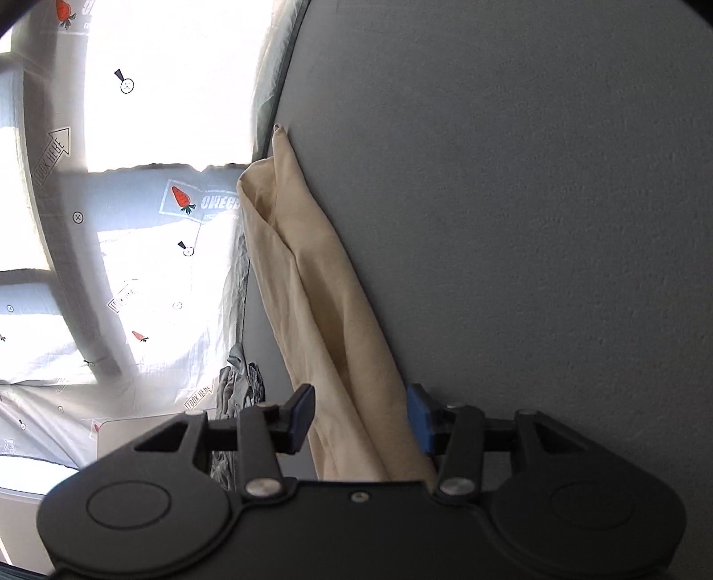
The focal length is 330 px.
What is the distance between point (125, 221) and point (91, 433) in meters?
0.83

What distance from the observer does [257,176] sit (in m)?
0.37

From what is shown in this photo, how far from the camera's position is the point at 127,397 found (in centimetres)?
92.2

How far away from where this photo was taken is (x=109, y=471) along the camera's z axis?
0.05 metres

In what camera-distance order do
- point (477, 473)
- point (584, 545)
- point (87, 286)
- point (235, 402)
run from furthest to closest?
point (235, 402) → point (87, 286) → point (477, 473) → point (584, 545)

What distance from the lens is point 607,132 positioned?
0.283ft

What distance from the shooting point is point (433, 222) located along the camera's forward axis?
18.3cm

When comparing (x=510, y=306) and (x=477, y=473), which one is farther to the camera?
(x=510, y=306)

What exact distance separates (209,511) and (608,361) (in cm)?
12.8

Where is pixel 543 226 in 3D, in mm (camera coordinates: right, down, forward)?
(74, -34, 120)

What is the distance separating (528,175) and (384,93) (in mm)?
151

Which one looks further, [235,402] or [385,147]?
[235,402]

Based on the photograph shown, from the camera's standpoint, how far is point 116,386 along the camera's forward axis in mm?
922

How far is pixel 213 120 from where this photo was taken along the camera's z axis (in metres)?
0.48

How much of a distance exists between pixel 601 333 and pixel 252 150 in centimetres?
63.5

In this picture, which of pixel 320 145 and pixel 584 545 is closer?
pixel 584 545

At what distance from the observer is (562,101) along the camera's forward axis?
100 millimetres

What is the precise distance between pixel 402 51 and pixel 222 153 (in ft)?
1.54

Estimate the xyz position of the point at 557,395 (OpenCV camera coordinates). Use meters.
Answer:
(0.079, 0.035, 0.117)

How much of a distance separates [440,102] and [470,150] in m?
0.04

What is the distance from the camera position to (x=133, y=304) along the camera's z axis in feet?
2.34

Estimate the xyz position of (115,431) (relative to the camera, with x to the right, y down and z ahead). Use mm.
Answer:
(-857, 420, 850)

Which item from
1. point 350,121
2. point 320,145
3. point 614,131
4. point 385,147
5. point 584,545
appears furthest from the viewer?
point 320,145
